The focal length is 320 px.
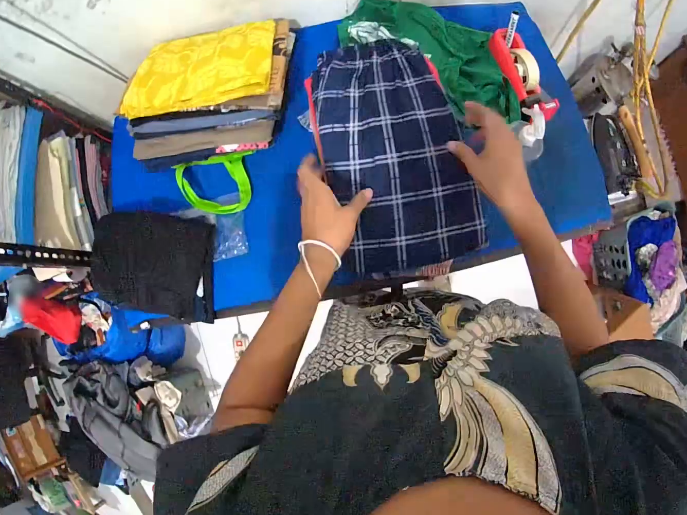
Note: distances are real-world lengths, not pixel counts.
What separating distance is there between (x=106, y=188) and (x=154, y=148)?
294mm

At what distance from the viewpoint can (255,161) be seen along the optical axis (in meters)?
0.59

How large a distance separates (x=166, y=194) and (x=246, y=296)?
27.9 centimetres

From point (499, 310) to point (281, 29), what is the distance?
1.902 feet

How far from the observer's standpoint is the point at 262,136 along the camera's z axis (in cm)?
52.8

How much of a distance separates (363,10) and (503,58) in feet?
1.03

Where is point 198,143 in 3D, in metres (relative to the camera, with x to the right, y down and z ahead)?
(-0.283, -0.220, 0.541)

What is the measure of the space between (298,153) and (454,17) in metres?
0.48

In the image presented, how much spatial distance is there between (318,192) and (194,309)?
1.335 ft

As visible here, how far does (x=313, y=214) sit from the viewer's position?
34.9 cm

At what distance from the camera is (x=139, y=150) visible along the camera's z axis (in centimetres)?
54.8

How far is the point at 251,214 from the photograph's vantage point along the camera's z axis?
589 millimetres

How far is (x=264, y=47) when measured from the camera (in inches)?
17.11

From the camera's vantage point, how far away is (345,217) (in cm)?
34.8

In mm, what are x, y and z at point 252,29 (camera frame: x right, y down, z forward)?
(-165, -410, 445)

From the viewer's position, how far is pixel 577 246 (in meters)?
1.13

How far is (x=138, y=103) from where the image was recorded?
0.42 meters

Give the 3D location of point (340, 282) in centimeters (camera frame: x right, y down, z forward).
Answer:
(-0.7, 5.6, 70.8)
